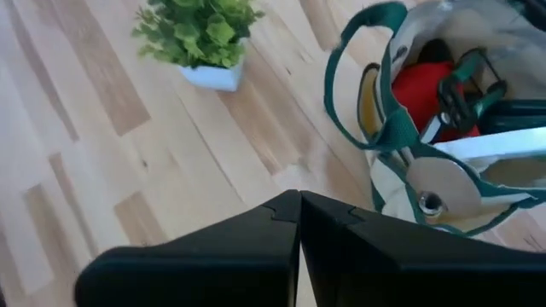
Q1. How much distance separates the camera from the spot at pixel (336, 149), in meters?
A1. Looks like 0.34 m.

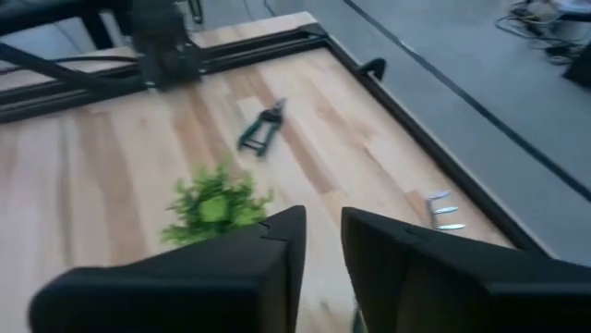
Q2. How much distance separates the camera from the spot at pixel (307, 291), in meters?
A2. Looks like 0.40 m.

